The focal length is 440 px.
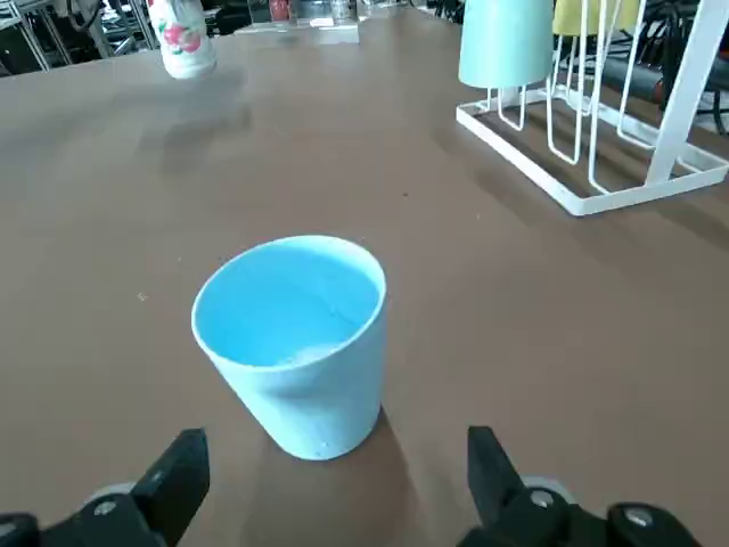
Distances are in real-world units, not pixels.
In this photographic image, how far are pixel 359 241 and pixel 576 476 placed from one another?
0.211m

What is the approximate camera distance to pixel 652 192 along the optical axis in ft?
1.084

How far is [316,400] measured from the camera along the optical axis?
0.164 metres

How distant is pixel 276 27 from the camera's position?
0.911 meters

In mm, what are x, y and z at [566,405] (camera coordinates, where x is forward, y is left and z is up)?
(213, -97, -63)

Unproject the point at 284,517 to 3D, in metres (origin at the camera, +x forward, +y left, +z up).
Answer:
(0.188, 0.035, -0.104)

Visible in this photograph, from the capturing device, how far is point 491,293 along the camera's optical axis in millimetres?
278

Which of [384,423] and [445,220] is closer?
[384,423]

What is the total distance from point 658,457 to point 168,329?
27.6cm

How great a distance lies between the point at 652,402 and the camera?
0.684 ft

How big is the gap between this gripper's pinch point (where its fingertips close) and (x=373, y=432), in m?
0.063

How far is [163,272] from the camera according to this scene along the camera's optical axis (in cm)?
33.4

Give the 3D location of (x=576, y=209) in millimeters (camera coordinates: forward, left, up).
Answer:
(326, -157, 49)

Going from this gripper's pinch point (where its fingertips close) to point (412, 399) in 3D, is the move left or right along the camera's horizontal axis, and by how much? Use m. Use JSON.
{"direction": "right", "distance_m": 0.033}

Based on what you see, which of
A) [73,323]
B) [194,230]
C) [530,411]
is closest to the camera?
[530,411]

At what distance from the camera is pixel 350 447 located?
20.4 cm

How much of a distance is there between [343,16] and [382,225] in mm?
717

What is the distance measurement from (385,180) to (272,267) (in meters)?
0.231

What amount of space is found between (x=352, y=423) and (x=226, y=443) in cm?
7.2

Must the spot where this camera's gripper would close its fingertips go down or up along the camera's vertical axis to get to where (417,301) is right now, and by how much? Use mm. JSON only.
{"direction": "up", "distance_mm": 38}

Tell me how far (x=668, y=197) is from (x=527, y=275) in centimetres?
14.7

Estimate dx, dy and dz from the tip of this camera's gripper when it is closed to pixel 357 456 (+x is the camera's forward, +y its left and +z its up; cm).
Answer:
(4.9, -0.4, -3.0)

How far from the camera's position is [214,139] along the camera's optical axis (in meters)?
0.534

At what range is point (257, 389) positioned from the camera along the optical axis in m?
0.156

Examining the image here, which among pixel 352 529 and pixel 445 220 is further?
pixel 445 220

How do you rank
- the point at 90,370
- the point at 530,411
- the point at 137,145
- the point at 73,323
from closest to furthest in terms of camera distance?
1. the point at 530,411
2. the point at 90,370
3. the point at 73,323
4. the point at 137,145

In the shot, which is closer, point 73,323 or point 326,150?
point 73,323
